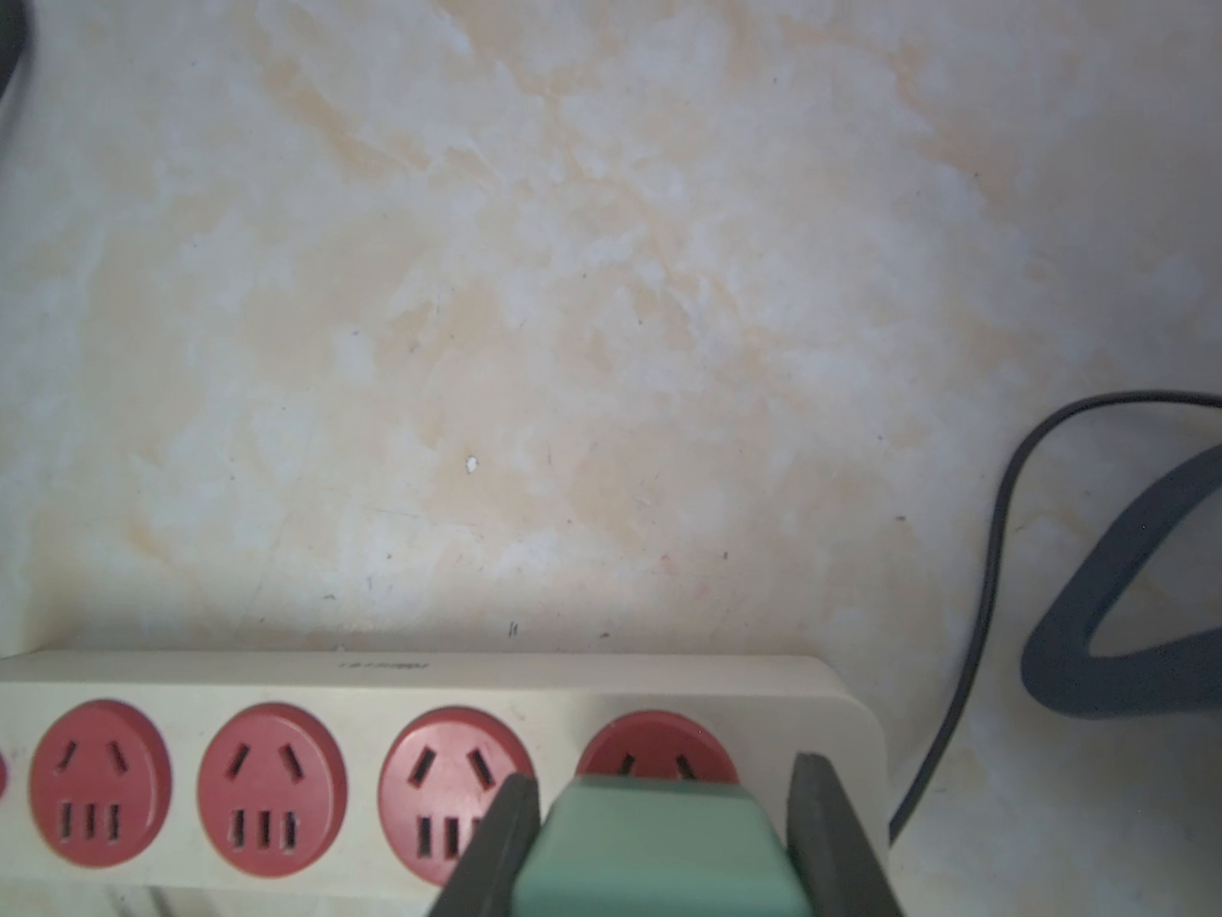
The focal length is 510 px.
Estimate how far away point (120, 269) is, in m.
0.141
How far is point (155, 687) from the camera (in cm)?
11.0
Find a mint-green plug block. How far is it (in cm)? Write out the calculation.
Position in the image: (661, 848)
Edge pixels: (533, 847), (781, 847)
Size in pixels = 781 - 533 = 248 px
Actual size ~ 3.4 cm
Depth = focal length * actual size / size in pixels = 510 * 3.4 / 248 = 7.0 cm
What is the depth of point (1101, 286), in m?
0.116
